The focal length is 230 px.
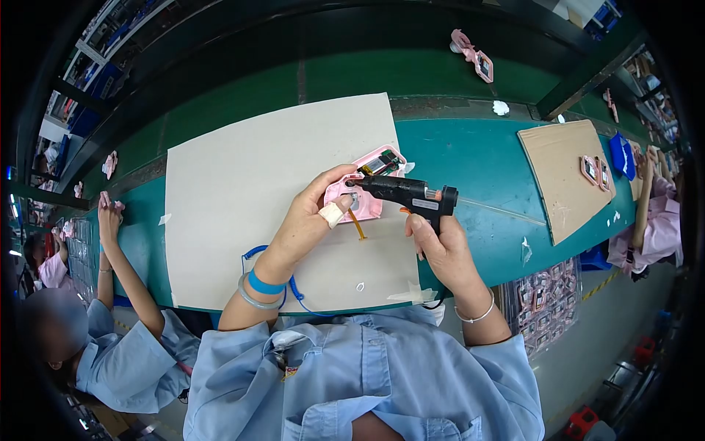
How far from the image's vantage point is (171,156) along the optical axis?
1.226 ft

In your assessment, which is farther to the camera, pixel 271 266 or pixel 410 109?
pixel 410 109

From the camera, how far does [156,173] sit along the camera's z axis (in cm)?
37.9

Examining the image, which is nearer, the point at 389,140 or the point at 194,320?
the point at 389,140

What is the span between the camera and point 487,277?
0.328 m

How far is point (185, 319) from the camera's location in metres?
0.453

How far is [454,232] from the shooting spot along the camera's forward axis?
23.4 centimetres

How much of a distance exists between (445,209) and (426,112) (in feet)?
0.745

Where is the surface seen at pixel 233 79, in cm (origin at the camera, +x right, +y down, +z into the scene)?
(-28.9, -32.3, 41.1)

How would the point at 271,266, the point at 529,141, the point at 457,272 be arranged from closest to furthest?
the point at 457,272
the point at 271,266
the point at 529,141

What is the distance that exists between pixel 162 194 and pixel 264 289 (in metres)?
0.356

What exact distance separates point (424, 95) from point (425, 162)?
0.147 meters

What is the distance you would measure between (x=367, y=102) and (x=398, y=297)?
12.93 inches

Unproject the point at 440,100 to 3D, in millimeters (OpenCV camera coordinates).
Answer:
(161, -213, 364)

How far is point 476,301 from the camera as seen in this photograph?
0.802 feet

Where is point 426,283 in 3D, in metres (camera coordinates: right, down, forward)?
(0.113, 0.109, 0.329)

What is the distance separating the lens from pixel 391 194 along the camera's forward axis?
0.248 m

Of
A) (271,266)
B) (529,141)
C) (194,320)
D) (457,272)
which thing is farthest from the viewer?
(194,320)

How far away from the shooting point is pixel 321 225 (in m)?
0.251

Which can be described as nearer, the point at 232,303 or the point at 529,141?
the point at 232,303

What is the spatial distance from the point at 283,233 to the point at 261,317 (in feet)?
0.451

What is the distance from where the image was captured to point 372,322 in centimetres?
34.1

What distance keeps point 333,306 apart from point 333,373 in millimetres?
144
